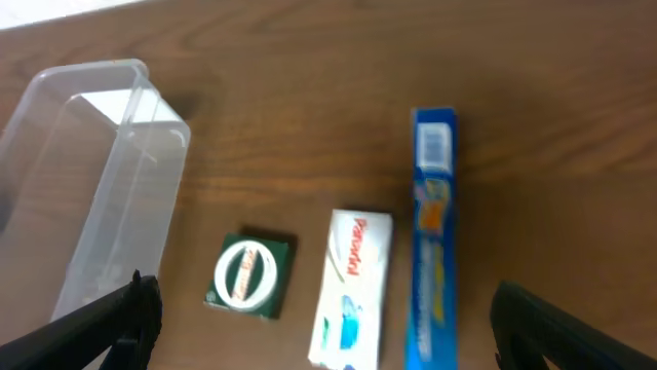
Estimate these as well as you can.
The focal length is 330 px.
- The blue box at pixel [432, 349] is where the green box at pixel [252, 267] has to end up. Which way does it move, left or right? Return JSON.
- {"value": "right"}
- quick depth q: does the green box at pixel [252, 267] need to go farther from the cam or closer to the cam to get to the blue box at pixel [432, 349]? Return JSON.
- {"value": "closer"}
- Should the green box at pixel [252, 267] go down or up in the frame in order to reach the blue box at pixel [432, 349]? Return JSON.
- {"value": "down"}
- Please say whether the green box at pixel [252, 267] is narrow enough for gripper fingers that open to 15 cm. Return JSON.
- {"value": true}
